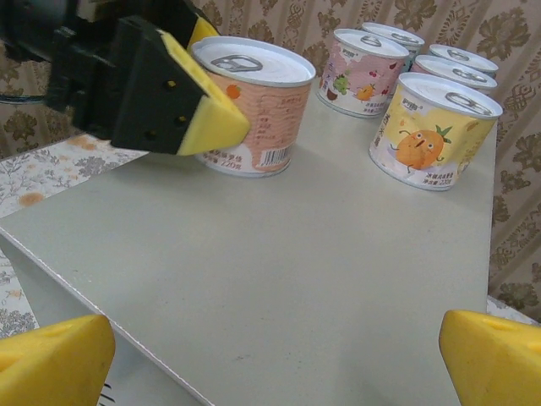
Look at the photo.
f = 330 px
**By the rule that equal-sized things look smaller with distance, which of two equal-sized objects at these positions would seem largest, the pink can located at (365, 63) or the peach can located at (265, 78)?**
The peach can.

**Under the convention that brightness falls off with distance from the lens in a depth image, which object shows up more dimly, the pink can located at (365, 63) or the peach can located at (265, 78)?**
The pink can.

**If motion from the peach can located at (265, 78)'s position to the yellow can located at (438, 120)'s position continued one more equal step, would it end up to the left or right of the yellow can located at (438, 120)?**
Right.

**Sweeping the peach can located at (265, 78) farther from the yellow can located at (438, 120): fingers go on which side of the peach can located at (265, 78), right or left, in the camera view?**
Right.

